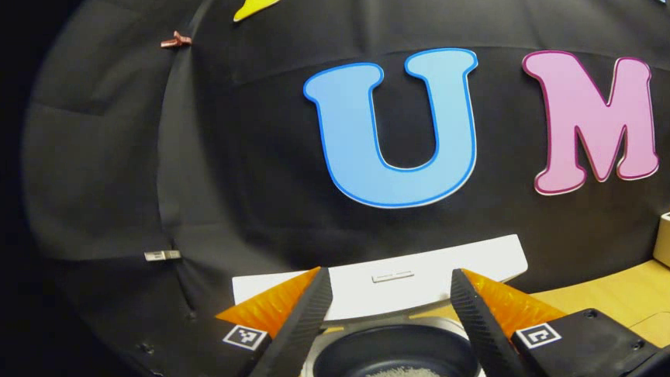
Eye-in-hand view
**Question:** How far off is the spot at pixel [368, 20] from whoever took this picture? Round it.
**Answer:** 0.38 metres.

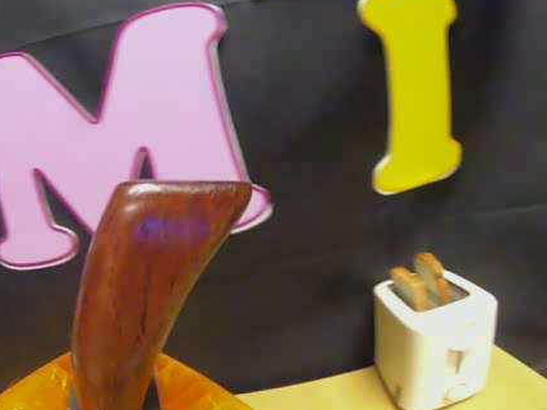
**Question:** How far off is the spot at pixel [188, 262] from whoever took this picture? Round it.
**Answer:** 0.08 metres.

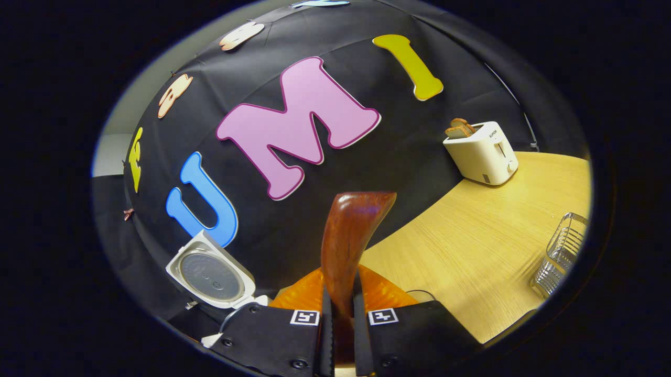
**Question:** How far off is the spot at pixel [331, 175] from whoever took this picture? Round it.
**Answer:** 0.42 metres.

